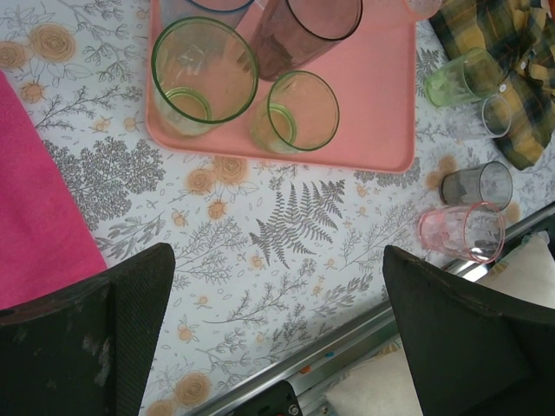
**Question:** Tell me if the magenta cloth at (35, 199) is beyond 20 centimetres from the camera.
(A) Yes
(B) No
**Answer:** (A) Yes

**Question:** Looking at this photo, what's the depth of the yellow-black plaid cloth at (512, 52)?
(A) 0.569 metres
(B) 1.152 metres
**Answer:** (A) 0.569 metres

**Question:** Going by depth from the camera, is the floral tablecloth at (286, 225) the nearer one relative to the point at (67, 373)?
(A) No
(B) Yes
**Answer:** (A) No

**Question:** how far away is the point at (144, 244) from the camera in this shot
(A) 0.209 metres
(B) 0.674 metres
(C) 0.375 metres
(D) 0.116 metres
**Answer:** (C) 0.375 metres

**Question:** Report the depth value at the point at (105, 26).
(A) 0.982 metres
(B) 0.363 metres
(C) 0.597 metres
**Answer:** (B) 0.363 metres

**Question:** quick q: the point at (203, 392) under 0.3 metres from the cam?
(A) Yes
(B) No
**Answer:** (B) No

